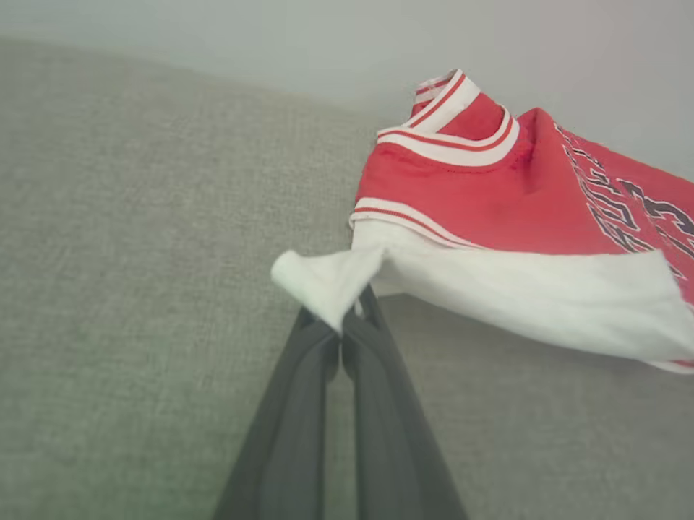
### Let me know whether point column 20, row 487 is farther from the camera than 0.05 m. (yes/no)
Yes

### Could you estimate how far point column 131, row 123 is from the camera (metres)?
0.202

### How much distance separates the camera from point column 2, row 306 (metres)?
0.125

### Given point column 627, row 128 and point column 141, row 456, return the one farther from the camera.
point column 627, row 128

### Order point column 456, row 325 and point column 61, row 346 by distance to the camera: which is closest?
point column 61, row 346

### If you stretched a string from point column 141, row 456 straight to point column 61, row 346, how long would it be (metres)?
0.048

